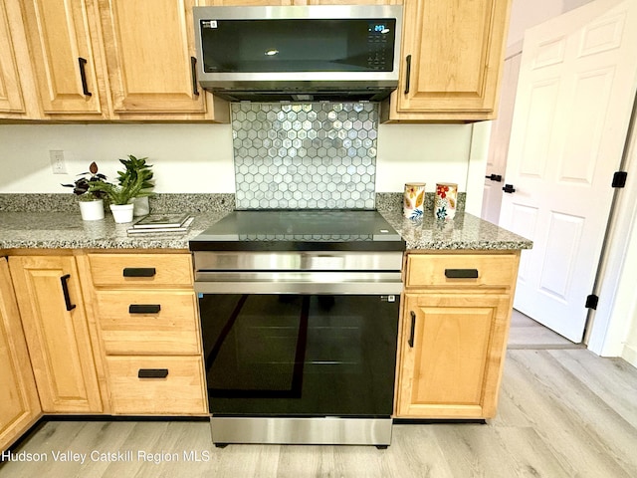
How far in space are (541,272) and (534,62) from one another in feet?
4.86

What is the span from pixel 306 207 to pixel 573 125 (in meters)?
1.76

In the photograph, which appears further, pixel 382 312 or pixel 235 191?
pixel 235 191

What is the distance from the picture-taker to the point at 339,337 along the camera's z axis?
1.35 meters

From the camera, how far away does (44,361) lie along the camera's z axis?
1.46 m

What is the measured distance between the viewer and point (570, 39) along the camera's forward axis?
7.00ft

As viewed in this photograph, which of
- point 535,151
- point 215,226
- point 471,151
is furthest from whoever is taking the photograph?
point 535,151

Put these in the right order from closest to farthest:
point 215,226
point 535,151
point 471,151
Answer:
point 215,226
point 471,151
point 535,151

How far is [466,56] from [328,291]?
110 cm

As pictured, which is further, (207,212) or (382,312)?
(207,212)

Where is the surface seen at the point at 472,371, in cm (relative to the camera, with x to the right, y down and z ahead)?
(65, 56, 146)

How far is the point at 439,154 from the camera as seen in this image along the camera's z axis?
1.82m

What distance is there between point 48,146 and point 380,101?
175cm

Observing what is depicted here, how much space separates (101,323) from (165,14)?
1262 millimetres

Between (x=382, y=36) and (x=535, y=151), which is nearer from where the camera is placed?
(x=382, y=36)

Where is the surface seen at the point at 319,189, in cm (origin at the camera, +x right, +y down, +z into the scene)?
(1, -26, 184)

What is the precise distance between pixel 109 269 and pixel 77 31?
972 mm

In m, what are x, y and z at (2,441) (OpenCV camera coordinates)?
(-1.23, 0.79, 1.35)

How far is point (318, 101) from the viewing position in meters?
1.71

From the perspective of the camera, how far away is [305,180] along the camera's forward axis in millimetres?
1834

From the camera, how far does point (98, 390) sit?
149 cm

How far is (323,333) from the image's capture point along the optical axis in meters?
1.34

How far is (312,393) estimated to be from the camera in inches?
56.1
